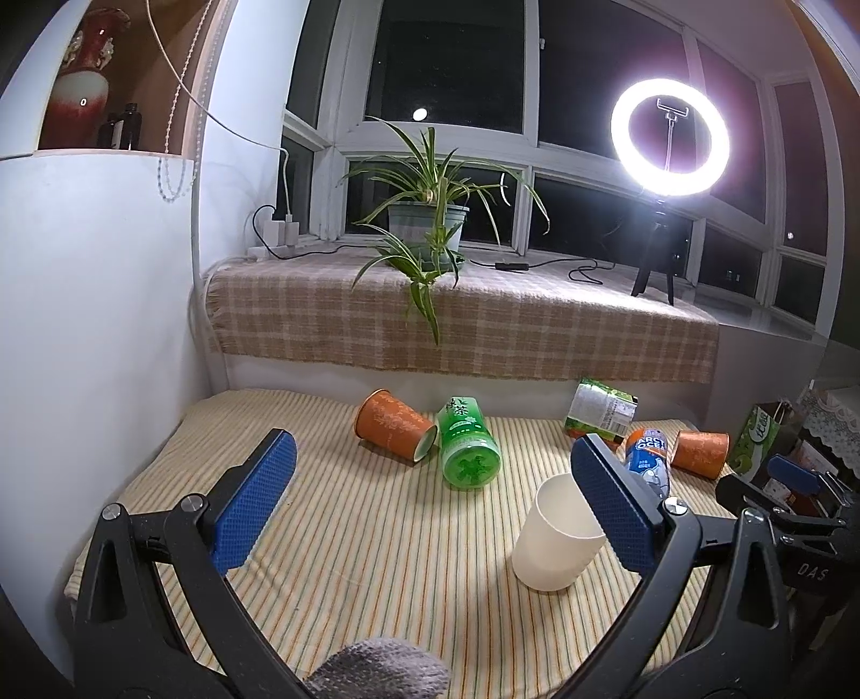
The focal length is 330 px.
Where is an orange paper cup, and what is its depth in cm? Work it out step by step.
Pixel: (393, 430)
Edge pixels: (361, 406), (428, 452)
Span in pixels = sqrt((428 - 361)^2 + (452 - 406)^2) = 81 px
Real span ≈ 9.9 cm
Depth = focal length * real span / span in pixels = 330 * 9.9 / 81 = 40.3 cm
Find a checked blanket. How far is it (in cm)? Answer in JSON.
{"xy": [484, 328], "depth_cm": 46.8}
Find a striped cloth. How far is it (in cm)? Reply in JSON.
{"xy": [350, 549], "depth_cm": 26.0}
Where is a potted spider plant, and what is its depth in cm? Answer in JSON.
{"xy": [431, 236], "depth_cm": 41.7}
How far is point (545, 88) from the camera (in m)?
0.940
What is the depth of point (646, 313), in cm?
45.7
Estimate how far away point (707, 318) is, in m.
0.465
